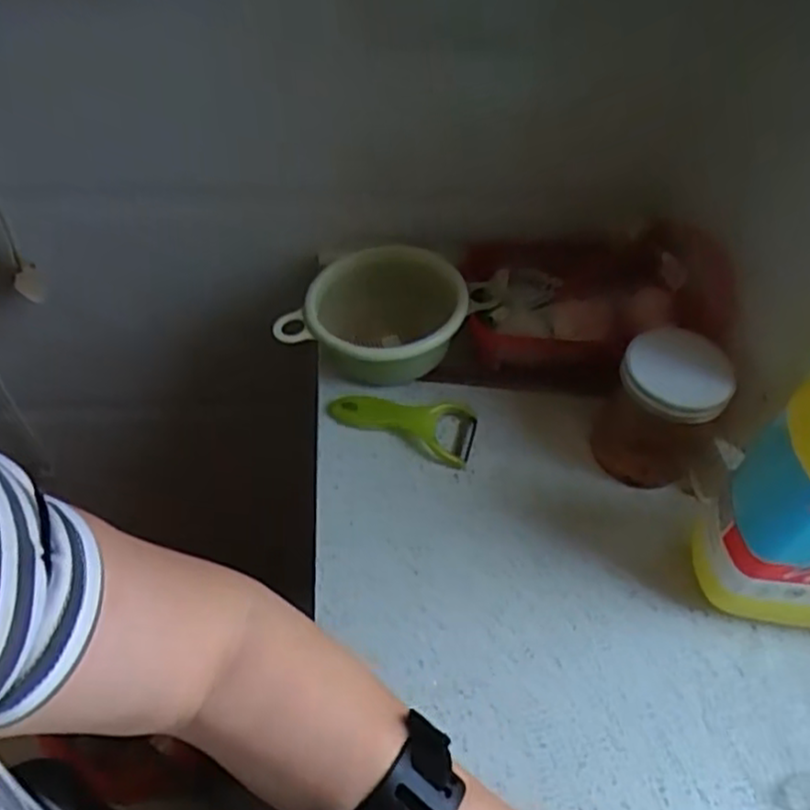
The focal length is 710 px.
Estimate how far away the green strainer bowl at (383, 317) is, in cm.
65.3
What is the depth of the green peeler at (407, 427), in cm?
62.6
